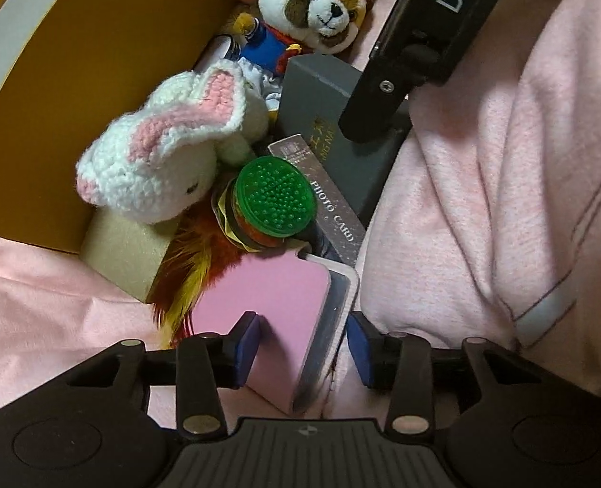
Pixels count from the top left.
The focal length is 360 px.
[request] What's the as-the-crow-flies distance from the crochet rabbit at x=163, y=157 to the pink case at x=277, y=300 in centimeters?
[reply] 7.9 cm
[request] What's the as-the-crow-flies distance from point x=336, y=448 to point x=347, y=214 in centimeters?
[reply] 12.4 cm
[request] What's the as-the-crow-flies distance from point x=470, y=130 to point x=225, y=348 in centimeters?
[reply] 10.5 cm
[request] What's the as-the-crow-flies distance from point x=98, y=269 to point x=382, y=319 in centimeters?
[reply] 16.4 cm
